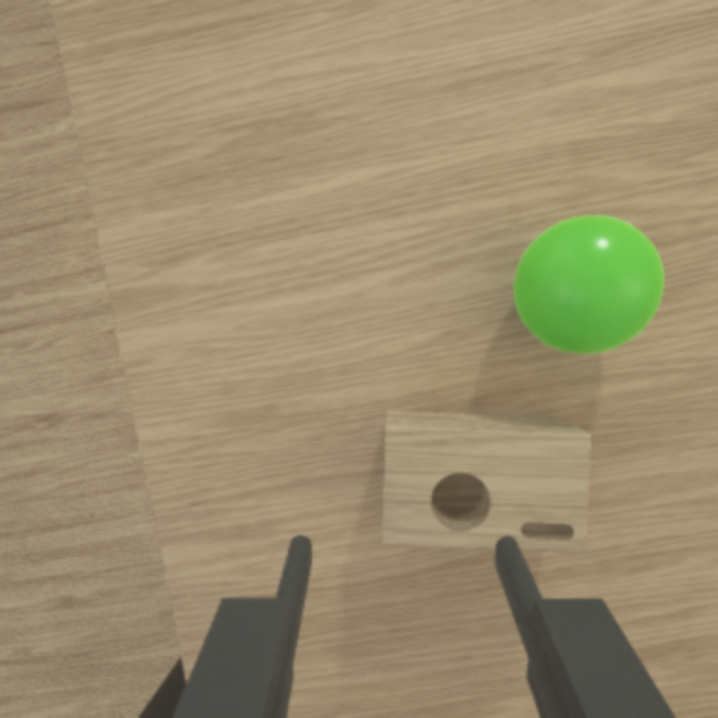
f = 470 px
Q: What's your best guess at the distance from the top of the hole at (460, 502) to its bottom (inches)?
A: 0.7
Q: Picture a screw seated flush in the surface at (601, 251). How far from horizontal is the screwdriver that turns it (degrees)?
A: 68
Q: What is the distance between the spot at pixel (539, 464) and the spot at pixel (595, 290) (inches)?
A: 2.8
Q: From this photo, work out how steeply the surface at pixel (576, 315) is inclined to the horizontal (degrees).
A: 38
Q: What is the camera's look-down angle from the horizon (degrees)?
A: 84
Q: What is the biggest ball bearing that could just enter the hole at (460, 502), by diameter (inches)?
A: 0.9
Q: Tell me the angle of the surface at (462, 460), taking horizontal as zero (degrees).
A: 0
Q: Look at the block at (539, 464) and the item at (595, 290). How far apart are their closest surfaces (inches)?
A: 1.2
